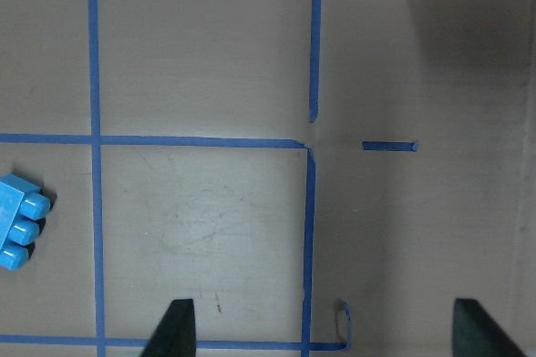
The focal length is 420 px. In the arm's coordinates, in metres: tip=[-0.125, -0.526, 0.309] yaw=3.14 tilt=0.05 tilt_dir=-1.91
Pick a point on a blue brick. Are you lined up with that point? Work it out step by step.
Blue brick: at (19, 219)
Going straight down, the gripper lands at: (303, 185)
Gap right in the image ≈ -0.309 m
Gap up in the image ≈ -0.027 m
Image right, in the arm's axes = (cos(yaw), sin(yaw)) = (cos(3.14), sin(3.14)) = (-1.000, 0.002)
Image up, in the arm's axes = (-sin(yaw), cos(yaw)) = (-0.002, -1.000)
Move = gap right × image right + gap up × image up = -0.309 × (-1.000, 0.002) + (-0.027) × (-0.002, -1.000) = (0.309, 0.026) m
New position = tip + move = (-0.125, -0.526) + (0.309, 0.026) = (0.184, -0.500) m
Distance to move = √(0.309² + 0.026²) = 0.310 m
Lined up (within 0.02 m)? 0.310 ≥ 0.02, so no
